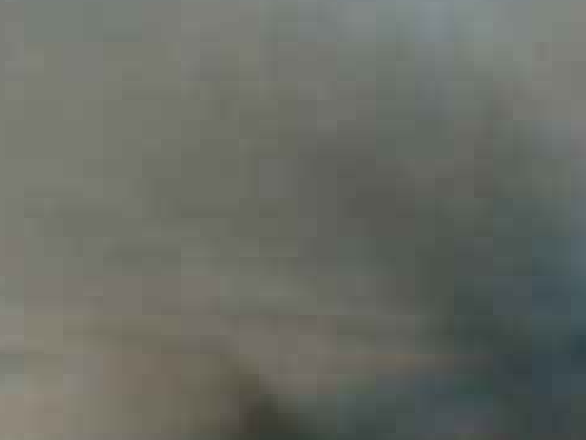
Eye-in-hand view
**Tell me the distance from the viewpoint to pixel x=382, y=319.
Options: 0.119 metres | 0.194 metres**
0.194 metres

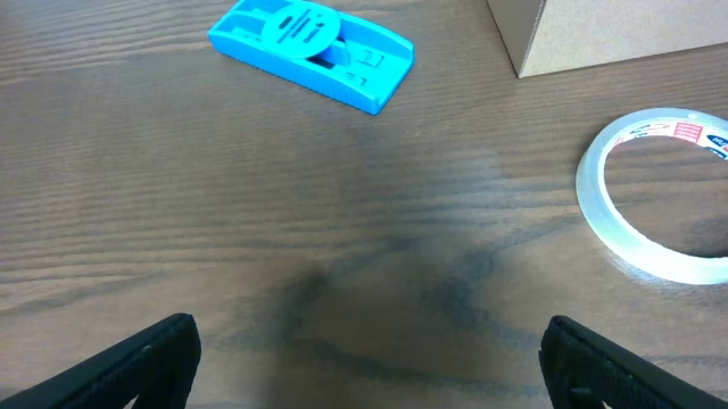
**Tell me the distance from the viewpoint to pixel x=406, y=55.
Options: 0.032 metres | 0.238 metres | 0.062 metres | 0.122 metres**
0.238 metres

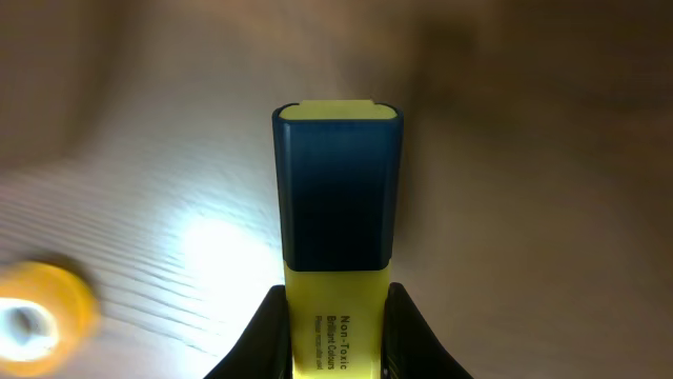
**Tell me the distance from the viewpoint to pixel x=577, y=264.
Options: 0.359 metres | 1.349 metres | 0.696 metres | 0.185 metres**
0.185 metres

